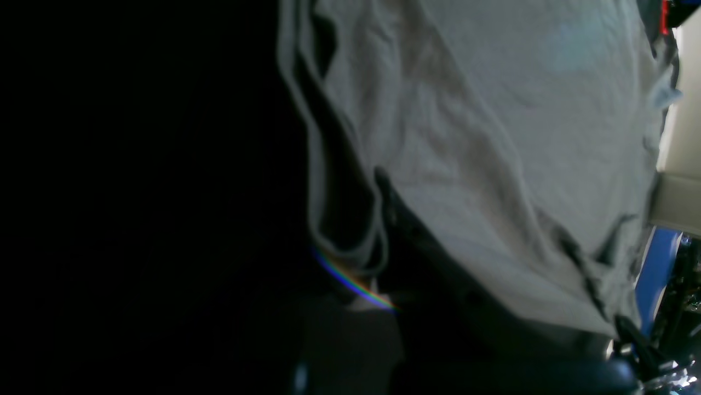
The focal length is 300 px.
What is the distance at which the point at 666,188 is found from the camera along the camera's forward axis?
54.1cm
